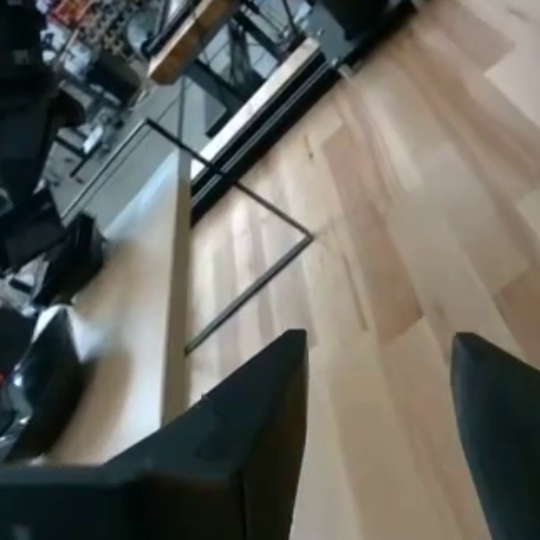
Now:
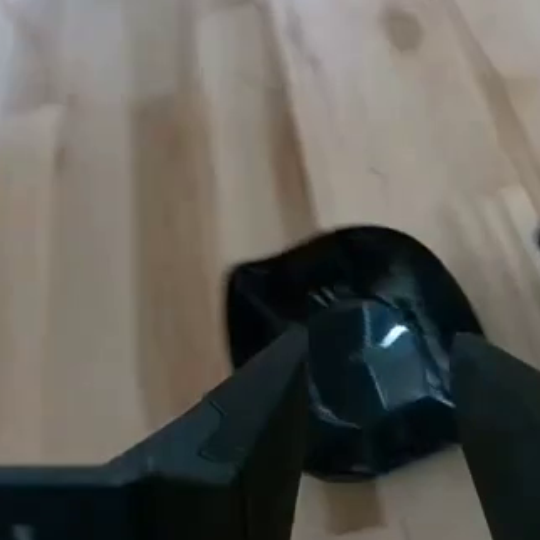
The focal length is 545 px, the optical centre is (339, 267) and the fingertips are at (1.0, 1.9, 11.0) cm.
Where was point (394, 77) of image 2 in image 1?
out of view
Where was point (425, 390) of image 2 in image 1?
out of view
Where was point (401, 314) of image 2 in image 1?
out of view
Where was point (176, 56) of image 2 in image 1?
[514, 238]
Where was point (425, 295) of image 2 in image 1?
out of view
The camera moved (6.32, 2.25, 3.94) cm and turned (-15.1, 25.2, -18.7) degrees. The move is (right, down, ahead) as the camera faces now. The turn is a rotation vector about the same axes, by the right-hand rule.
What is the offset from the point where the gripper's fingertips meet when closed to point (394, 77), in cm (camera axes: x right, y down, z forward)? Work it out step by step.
In image 1: out of view, so can't triangulate
Depth by eye ≈ 26.9 cm
Right of the camera = (x - centre x) × depth / focal length = (394 - 339) × 26.9 / 545 = 2.7 cm
Down from the camera = (y - centre y) × depth / focal length = (77 - 267) × 26.9 / 545 = -9.4 cm
Offset = (right, down, depth) - fingertips = (2.7, -9.4, 26.9) - (1.0, 1.9, 11.0) = (1.7, -11.3, 15.9) cm
Is that point where the fingertips would close? no
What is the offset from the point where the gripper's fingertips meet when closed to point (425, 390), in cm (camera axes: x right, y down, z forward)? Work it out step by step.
In image 1: out of view, so can't triangulate
Depth by eye ≈ 18.0 cm
Right of the camera = (x - centre x) × depth / focal length = (425 - 339) × 18.0 / 545 = 2.8 cm
Down from the camera = (y - centre y) × depth / focal length = (390 - 267) × 18.0 / 545 = 4.1 cm
Offset = (right, down, depth) - fingertips = (2.8, 4.1, 18.0) - (1.0, 1.9, 11.0) = (1.8, 2.2, 7.0) cm
Is that point where the fingertips would close? no
